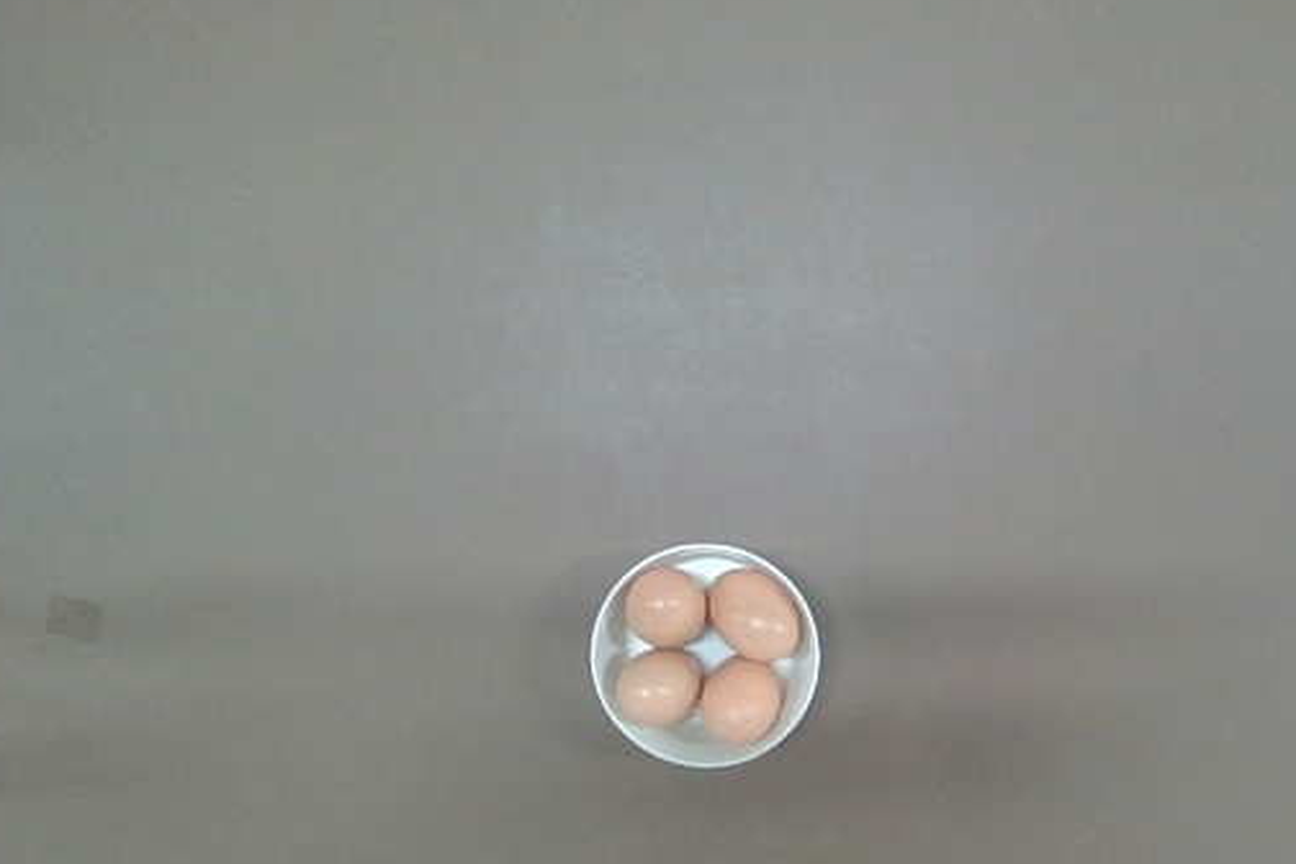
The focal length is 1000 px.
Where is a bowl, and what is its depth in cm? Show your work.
Location: (687, 747)
Endpoints: (592, 655), (819, 655)
Span in the image = 819 - 592 = 227 px
Real span: about 12.0 cm
Distance = focal length * real span / span in the image = 1000 * 12.0 / 227 = 52.9 cm
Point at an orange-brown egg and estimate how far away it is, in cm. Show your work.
Location: (744, 690)
Endpoints: (731, 741), (751, 661)
Span in the image = sqrt((751 - 731)^2 + (741 - 661)^2) = 82 px
Real span: about 4.3 cm
Distance = focal length * real span / span in the image = 1000 * 4.3 / 82 = 52.4 cm
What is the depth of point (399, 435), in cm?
55.0
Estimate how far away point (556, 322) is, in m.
0.543
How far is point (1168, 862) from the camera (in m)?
0.587
